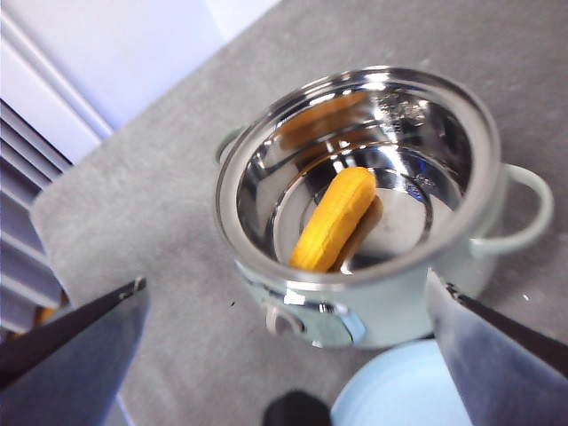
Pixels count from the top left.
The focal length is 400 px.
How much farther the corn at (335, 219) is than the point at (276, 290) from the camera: 6 cm.
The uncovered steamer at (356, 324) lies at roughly 30 cm from the camera.
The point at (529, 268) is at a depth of 37 cm.
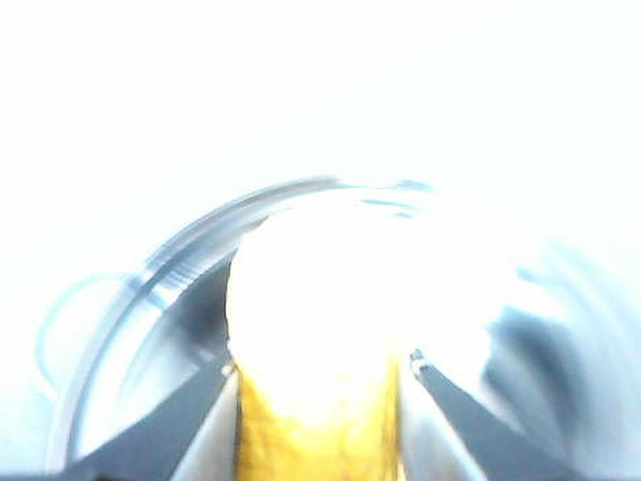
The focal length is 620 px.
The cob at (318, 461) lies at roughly 12 cm from the camera.
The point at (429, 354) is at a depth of 31 cm.
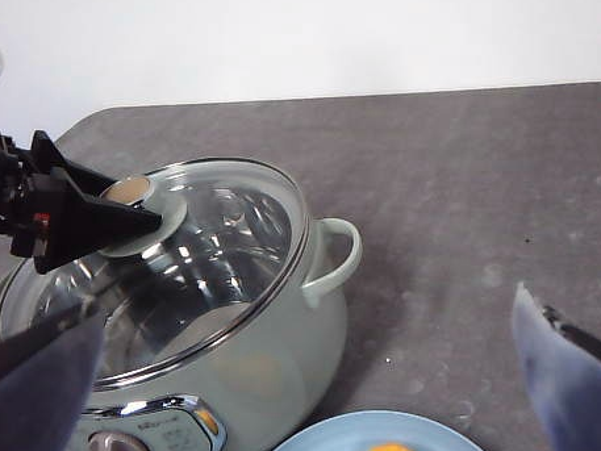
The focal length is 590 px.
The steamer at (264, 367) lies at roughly 39 cm from the camera.
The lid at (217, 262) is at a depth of 54 cm.
